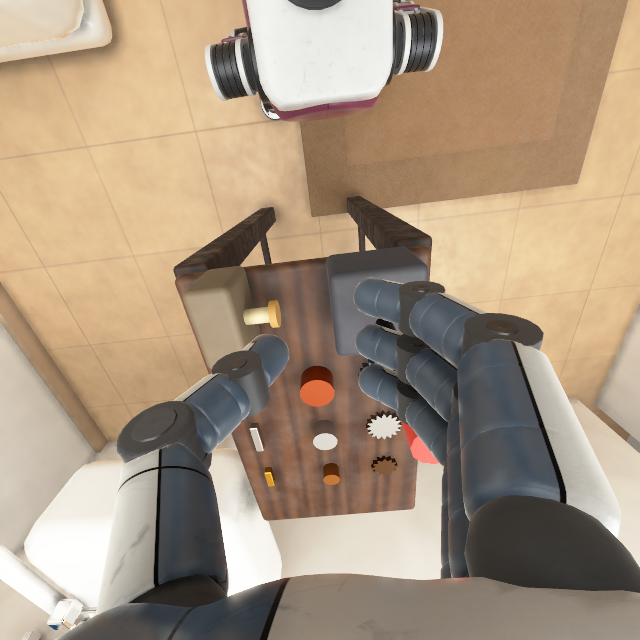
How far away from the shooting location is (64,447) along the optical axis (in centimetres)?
156.3

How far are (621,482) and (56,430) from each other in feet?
9.082

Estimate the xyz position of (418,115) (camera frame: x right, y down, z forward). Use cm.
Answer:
(35.6, -73.8, 102.6)

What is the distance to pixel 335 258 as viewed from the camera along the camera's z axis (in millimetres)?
390

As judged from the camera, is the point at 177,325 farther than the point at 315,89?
Yes

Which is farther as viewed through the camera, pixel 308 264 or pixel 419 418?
pixel 308 264

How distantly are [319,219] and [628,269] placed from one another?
1.459 m

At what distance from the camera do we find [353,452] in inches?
24.54

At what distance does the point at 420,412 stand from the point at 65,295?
1.768m

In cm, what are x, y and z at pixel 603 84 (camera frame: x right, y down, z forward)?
(99.1, -82.3, 99.3)

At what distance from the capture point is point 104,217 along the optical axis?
3.911 ft

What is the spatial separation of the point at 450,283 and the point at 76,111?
1.637 m

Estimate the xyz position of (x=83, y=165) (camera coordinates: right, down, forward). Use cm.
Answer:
(-91.8, -60.0, 110.3)

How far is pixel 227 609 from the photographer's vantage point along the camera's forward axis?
0.104 feet

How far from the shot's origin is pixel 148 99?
101.1 cm

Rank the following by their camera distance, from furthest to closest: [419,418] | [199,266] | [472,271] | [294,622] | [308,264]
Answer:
[472,271] → [199,266] → [308,264] → [419,418] → [294,622]

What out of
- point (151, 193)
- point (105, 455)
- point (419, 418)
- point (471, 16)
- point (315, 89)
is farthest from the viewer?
point (105, 455)

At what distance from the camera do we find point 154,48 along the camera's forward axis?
948mm

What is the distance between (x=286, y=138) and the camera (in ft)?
3.510

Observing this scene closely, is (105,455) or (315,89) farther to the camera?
(105,455)

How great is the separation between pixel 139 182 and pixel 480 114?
4.325 feet

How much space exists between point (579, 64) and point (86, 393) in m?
2.658

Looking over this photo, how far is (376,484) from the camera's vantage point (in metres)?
0.677
